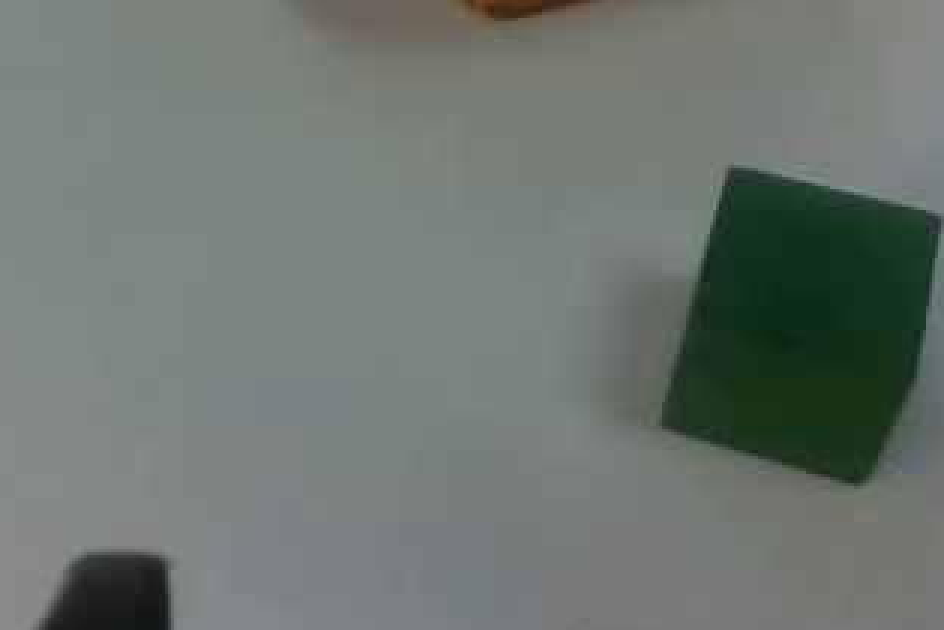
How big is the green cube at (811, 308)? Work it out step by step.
True span: about 6.6 cm
Endpoints: (771, 460), (843, 193)
Apparent span = sqrt((843 - 771)^2 + (460 - 193)^2) = 277 px
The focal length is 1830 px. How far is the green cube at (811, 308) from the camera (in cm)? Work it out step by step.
Depth = focal length * true span / apparent span = 1830 * 6.6 / 277 = 43.6 cm
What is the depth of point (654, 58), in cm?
53.4
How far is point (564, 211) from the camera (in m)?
0.500
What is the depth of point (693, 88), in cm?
52.6
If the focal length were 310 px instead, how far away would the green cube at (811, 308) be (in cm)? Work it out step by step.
Depth = focal length * true span / apparent span = 310 * 6.6 / 277 = 7.4 cm
